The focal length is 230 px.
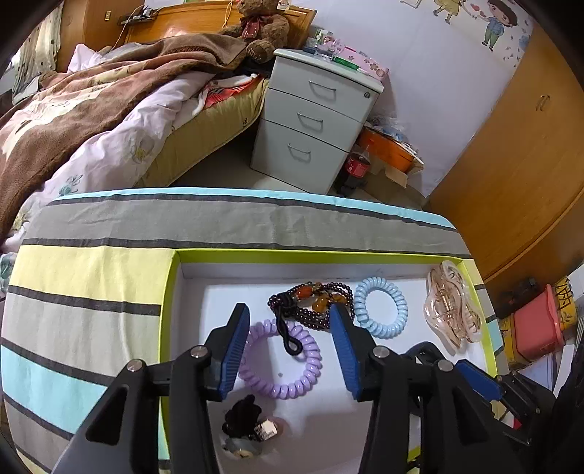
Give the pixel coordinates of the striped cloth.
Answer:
[91,284]

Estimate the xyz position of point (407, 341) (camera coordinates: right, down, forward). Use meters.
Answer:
(0.101, 0.077, 0.161)

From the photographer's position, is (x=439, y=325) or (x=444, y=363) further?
(x=439, y=325)

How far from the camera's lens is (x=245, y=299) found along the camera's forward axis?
0.147 meters

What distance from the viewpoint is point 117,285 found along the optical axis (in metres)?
0.124

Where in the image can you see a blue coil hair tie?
(381, 307)

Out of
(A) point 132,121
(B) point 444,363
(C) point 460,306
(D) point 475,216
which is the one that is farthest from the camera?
(D) point 475,216

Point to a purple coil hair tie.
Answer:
(281, 359)

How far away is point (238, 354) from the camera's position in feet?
0.293

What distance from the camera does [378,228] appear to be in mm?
229

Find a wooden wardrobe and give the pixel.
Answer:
(529, 153)

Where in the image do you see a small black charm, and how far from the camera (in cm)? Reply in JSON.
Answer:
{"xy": [248, 425], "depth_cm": 8.8}

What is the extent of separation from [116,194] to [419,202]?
1.526 m

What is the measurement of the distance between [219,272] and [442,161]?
1.415 metres

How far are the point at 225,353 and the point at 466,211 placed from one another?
1.116m

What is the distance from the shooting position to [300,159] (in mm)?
893

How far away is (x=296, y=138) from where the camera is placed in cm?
82.0

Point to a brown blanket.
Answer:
(73, 109)

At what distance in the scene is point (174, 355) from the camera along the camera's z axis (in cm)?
10.4

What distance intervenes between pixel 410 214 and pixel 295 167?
2.451 ft

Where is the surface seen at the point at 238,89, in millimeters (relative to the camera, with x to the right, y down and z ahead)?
(-177, -575, 634)

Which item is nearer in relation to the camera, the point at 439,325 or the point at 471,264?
the point at 439,325

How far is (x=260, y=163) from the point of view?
965 mm
